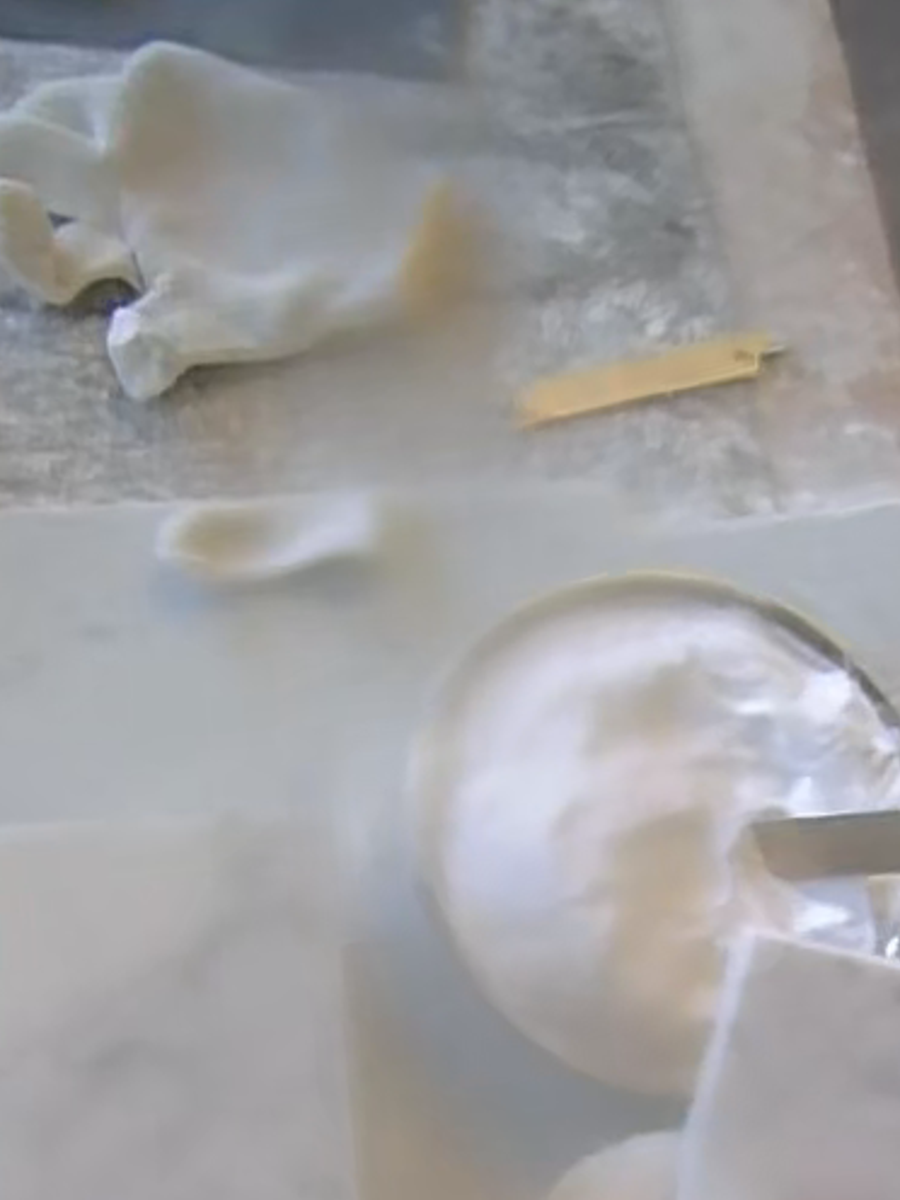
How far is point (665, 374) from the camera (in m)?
0.496
